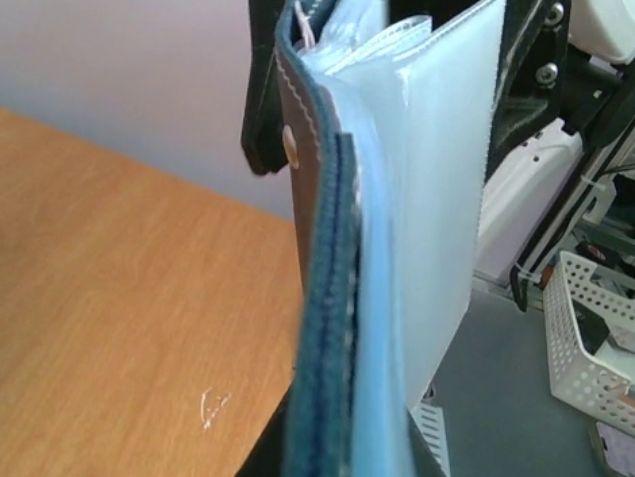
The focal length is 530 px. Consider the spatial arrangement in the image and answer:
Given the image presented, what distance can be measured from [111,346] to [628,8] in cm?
51.5

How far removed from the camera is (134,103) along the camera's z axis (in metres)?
0.78

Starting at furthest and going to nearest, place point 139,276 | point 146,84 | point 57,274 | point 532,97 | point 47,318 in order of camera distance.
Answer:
1. point 146,84
2. point 139,276
3. point 57,274
4. point 47,318
5. point 532,97

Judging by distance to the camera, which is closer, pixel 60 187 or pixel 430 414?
pixel 430 414

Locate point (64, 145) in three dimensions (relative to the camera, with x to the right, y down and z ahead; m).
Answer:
(-0.355, -0.131, 0.747)

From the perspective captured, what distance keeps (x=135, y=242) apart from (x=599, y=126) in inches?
20.12

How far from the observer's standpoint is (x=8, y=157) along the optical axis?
680 mm

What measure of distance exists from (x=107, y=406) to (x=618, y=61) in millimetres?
508

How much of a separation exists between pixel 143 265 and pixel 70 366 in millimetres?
162

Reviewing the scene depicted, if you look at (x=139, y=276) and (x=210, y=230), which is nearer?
(x=139, y=276)

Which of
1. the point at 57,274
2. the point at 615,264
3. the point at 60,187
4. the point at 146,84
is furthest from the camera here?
the point at 615,264

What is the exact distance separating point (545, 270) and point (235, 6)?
63.1 cm

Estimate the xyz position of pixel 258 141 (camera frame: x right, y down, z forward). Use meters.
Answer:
(-0.017, -0.029, 0.155)

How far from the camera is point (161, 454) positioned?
0.44m

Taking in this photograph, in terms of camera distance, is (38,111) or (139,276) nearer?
(139,276)

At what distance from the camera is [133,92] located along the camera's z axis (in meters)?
0.77

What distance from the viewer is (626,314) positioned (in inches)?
33.76

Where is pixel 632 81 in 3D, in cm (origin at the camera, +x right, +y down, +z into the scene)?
(26.9, -13.4, 43.2)

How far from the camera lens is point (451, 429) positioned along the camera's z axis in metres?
0.57

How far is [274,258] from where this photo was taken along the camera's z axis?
2.344 feet

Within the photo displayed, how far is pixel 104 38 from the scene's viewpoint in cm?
74.0

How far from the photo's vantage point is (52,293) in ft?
1.74

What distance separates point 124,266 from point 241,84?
314 millimetres
